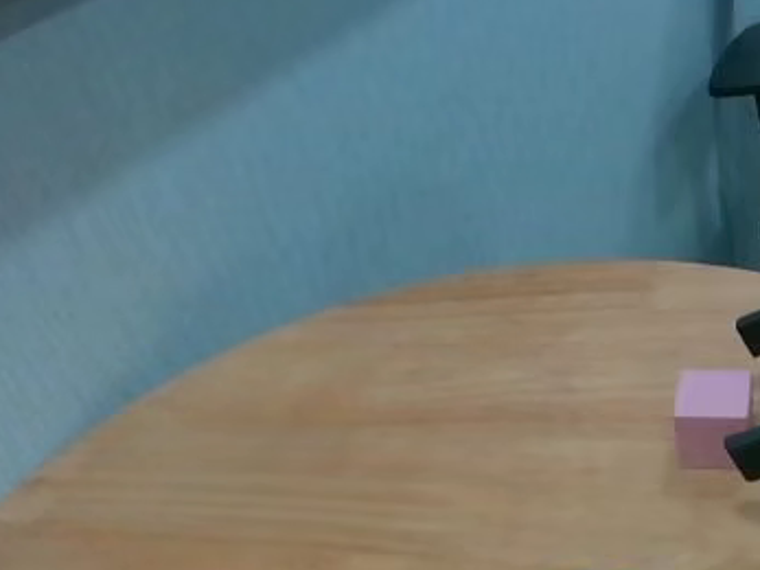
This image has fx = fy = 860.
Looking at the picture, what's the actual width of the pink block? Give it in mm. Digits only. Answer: 29
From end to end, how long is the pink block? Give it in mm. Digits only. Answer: 41
